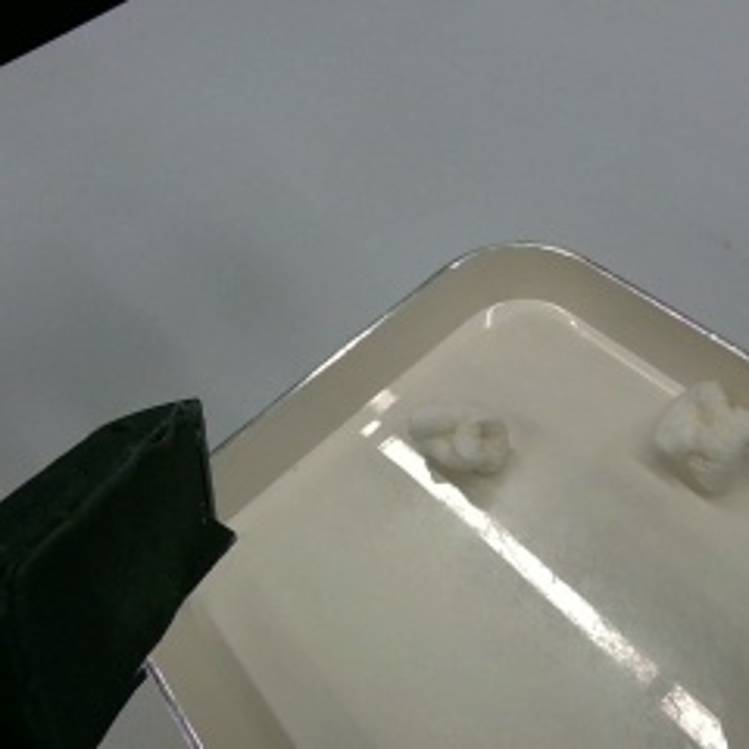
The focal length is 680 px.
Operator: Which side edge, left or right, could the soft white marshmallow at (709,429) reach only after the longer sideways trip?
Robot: left
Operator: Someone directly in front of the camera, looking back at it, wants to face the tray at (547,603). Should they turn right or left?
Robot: left
